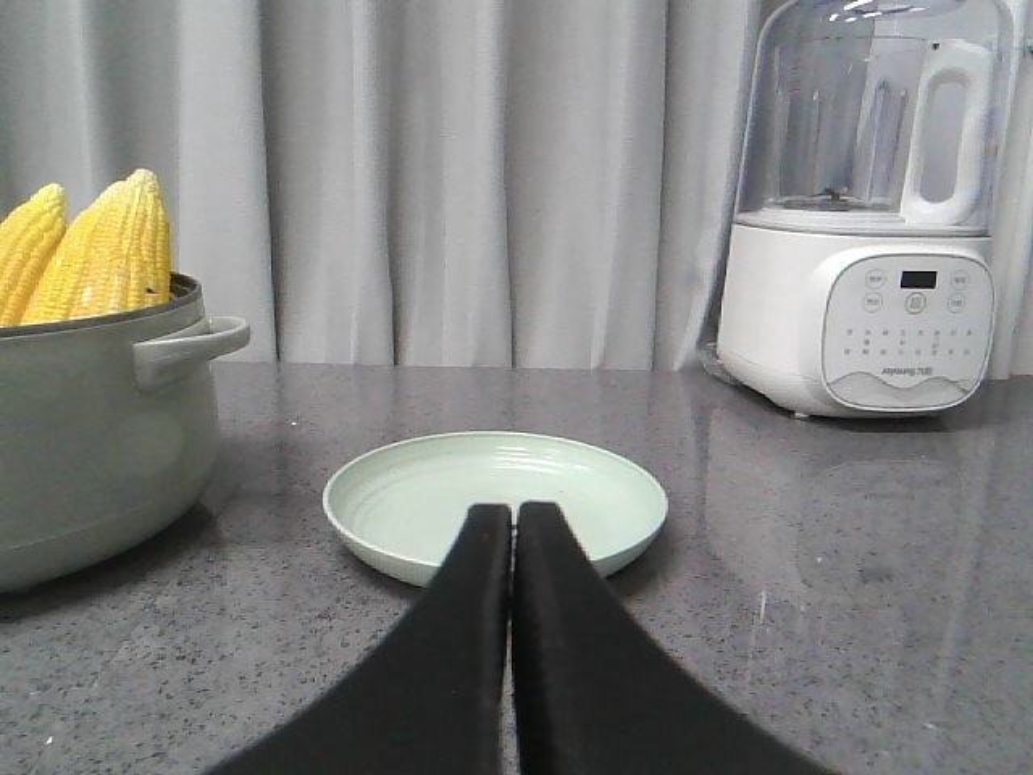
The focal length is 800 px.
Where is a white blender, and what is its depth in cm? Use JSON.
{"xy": [859, 297], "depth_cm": 65.6}
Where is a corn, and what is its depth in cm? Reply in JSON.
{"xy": [34, 226], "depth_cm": 51.4}
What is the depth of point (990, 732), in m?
0.32
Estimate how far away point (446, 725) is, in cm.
6.4
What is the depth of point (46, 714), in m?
0.32
